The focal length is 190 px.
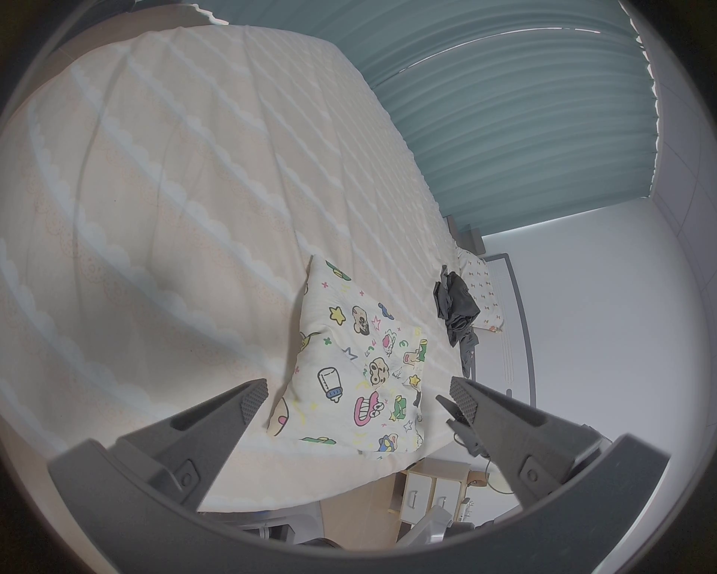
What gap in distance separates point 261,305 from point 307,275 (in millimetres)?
74

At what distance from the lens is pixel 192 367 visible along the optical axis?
0.377ft

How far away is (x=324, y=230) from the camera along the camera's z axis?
0.275 metres

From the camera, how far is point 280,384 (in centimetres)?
17.4

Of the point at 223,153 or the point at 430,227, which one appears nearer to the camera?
the point at 223,153

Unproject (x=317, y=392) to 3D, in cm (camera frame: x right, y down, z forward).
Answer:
(-3.7, 9.7, 16.3)

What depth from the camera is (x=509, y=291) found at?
4.464ft

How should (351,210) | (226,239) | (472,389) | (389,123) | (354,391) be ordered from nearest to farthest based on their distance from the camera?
(472,389)
(226,239)
(354,391)
(351,210)
(389,123)

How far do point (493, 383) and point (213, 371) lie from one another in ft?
5.225

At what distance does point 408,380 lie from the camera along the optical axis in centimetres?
33.3

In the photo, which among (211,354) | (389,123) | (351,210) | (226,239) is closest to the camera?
(211,354)

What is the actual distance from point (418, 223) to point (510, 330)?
1.209 meters

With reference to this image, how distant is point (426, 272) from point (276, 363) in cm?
58.4

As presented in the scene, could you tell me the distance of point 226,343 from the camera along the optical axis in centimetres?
14.2

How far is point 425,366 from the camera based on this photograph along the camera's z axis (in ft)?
1.627

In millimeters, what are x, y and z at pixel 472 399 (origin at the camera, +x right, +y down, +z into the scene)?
(52, 51, 72)

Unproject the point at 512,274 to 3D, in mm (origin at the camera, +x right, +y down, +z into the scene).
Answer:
(1359, -114, 1415)

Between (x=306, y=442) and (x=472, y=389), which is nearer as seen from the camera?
(x=472, y=389)

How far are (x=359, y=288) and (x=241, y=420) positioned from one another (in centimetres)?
22.9

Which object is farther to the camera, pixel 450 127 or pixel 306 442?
pixel 450 127

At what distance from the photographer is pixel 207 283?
140mm

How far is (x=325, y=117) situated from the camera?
1.106 ft

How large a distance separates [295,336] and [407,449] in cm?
27.0
